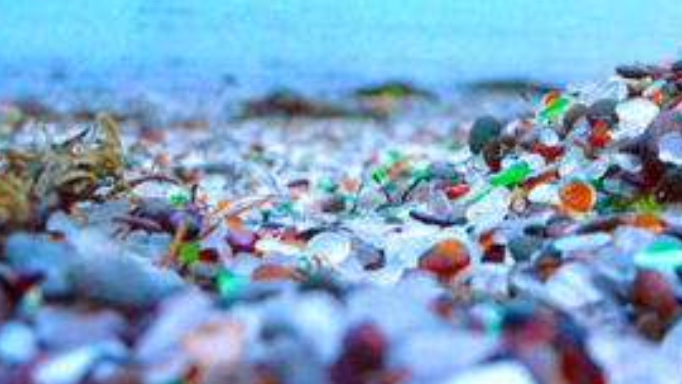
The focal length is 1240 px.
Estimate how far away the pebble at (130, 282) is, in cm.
32.0
